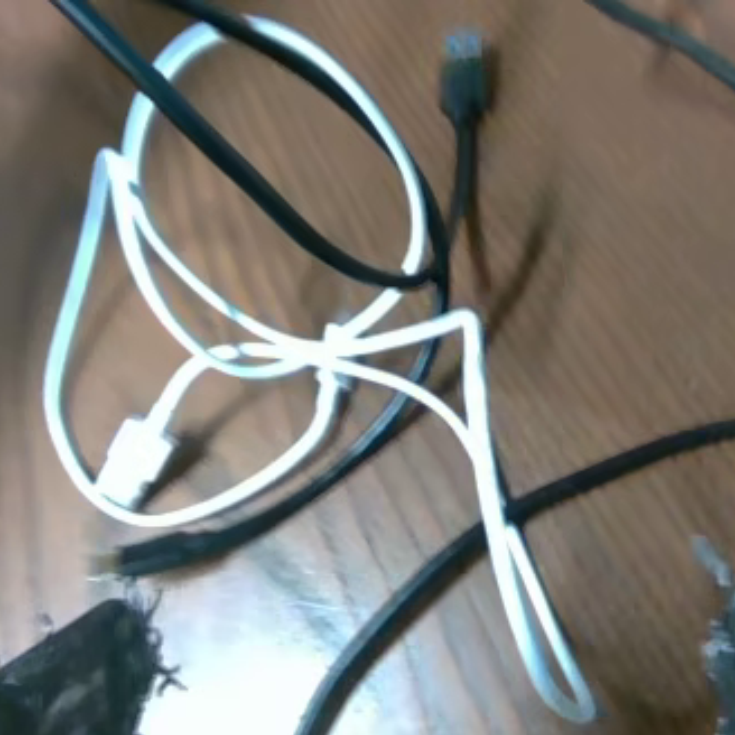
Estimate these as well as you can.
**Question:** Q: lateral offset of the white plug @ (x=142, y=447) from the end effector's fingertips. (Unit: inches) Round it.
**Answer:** left: 3

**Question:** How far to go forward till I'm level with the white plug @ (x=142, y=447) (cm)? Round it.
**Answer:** 12

